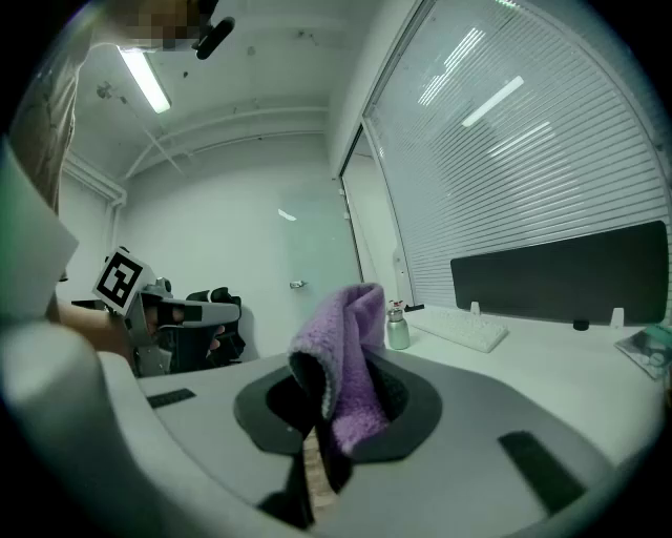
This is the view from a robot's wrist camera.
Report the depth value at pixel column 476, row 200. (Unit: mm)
510
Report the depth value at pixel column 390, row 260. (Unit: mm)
2442
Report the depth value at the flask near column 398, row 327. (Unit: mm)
496
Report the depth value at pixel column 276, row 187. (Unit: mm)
2030
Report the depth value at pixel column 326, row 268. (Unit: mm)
1993
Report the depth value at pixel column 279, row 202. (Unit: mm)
2013
